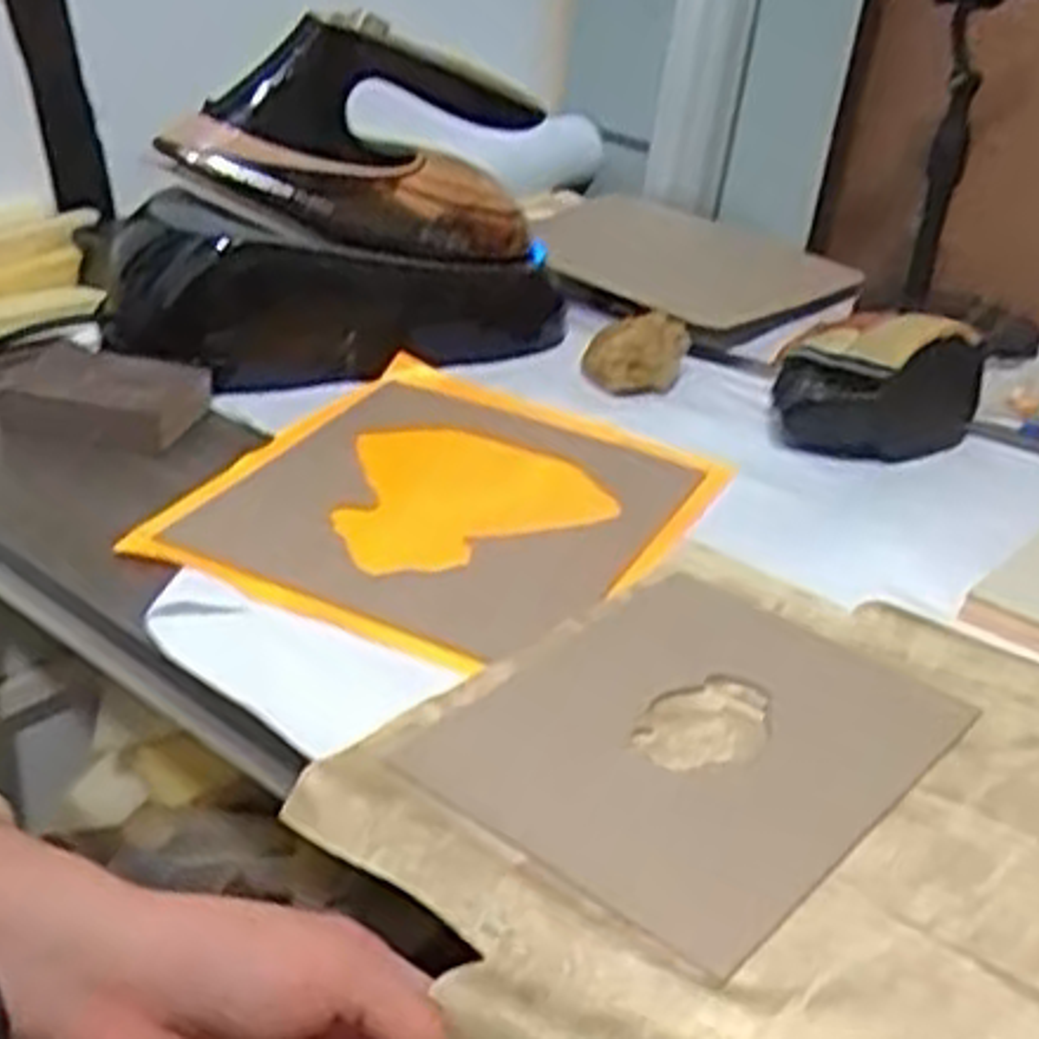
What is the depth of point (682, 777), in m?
0.526
